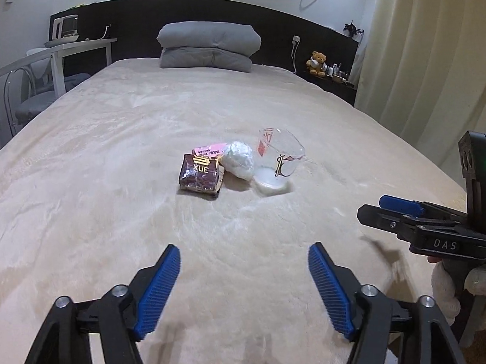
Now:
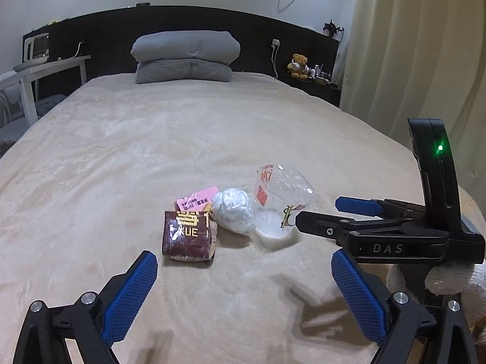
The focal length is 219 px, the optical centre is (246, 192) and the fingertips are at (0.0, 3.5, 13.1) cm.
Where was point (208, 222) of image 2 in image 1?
[217, 165]
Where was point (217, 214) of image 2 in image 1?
[225, 160]
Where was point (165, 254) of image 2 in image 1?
[181, 183]
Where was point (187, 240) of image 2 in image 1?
[199, 174]
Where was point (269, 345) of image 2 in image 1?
[253, 256]
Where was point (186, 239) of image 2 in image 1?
[198, 174]
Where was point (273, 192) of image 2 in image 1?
[270, 145]
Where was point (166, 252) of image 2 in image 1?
[182, 181]
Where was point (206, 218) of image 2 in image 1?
[216, 161]
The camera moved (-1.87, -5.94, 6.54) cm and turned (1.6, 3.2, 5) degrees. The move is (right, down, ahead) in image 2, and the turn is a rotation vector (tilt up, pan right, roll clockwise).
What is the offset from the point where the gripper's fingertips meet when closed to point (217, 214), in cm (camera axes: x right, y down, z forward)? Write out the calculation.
In image 1: (225, 160)
Lens distortion: small
With the camera's turn undone = (225, 160) rotated by (-1.6, -3.2, -5) degrees = (210, 168)
Parallax in y = 168 - 214 = -46 px
Pixels from centre = 168 - 192 = -24 px
Depth = (focal length * move down - pixels from centre * move ahead) / parallax = (219 * (-5.94) - (-24) * 6.54) / (-46) = (-1300.86 - (-156.96)) / (-46) = -1143.9 / (-46) = 24.9 cm
Right of the camera = (x - centre x) * depth / focal length = (217 - 246) * 24.9 / 219 = -3.3 cm
Down from the camera = (y - centre y) * depth / focal length = (214 - 192) * 24.9 / 219 = 2.5 cm
From the fingertips = (right, down, depth) - fingertips = (-3.3, 2.5, 24.9) - (0.0, 3.5, 13.1) = (-3.3, -1.0, 11.8) cm
Between the fingers? no
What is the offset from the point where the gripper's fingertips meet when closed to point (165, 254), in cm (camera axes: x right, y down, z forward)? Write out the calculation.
In image 1: (181, 183)
Lens distortion: too large to triangulate
Estimated depth ~ 20.5 cm
Right of the camera ~ -8.2 cm
Down from the camera ~ 6.2 cm
From the fingertips = (right, down, depth) - fingertips = (-8.2, 6.2, 20.5) - (0.0, 3.5, 13.1) = (-8.2, 2.7, 7.4) cm
Between the fingers? no
